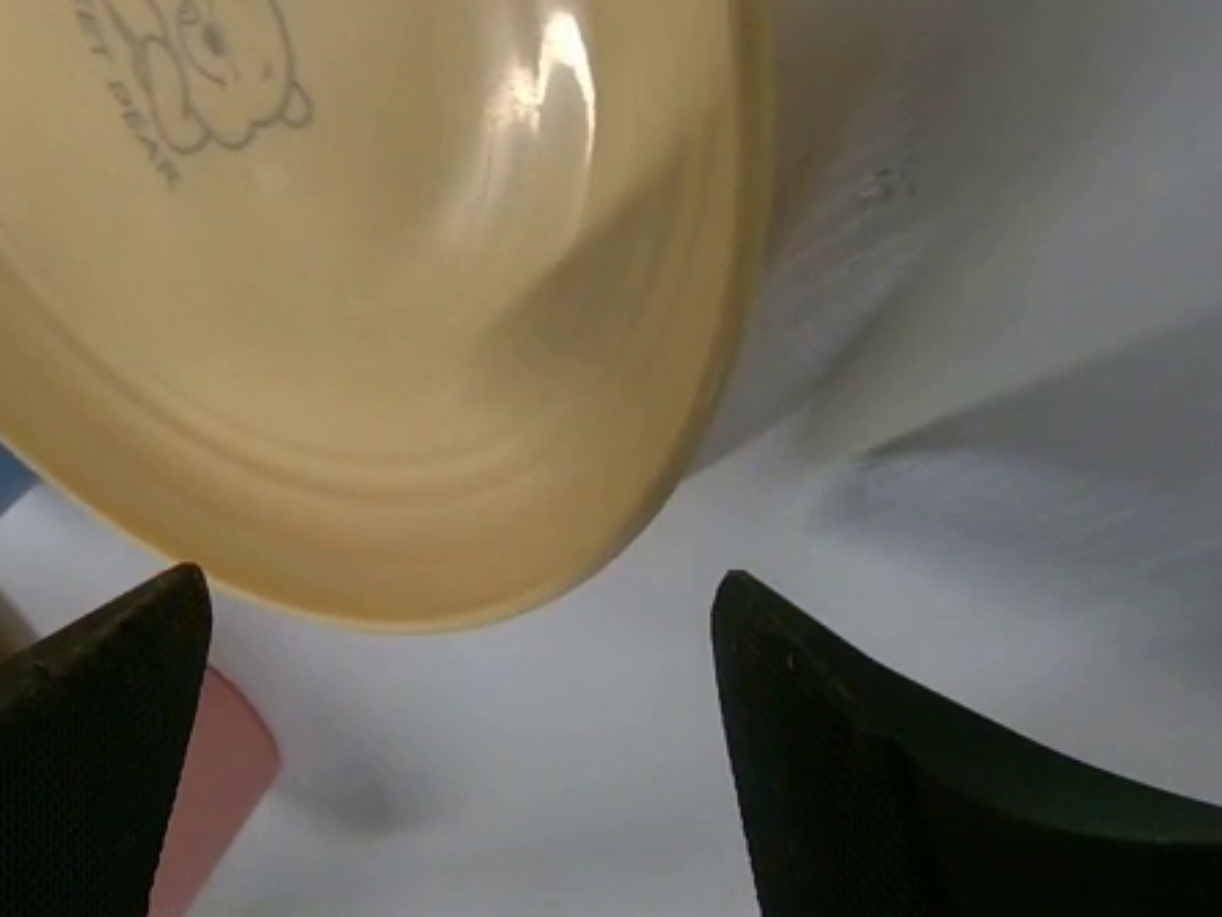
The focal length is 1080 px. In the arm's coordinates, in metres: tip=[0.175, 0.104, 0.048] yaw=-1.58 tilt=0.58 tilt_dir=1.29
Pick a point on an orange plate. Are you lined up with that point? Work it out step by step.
Orange plate: at (229, 185)
Going straight down, the gripper lands at: (556, 481)
Gap right in the image ≈ -0.070 m
Gap up in the image ≈ 0.026 m
Image right, in the arm's axes = (cos(yaw), sin(yaw)) = (cos(-1.58), sin(-1.58)) = (-0.009, -1.000)
Image up, in the arm's axes = (-sin(yaw), cos(yaw)) = (1.000, -0.009)
Move = gap right * image right + gap up * image up = -0.070 * (-0.009, -1.000) + 0.026 * (1.000, -0.009) = (0.027, 0.070) m
Target = tip + move = (0.175, 0.104) + (0.027, 0.070) = (0.202, 0.174) m
Length of the move = sqrt(0.027^2 + 0.070^2) = 0.075 m
Lined up (within 0.02 m)? 0.075 >= 0.02, so no
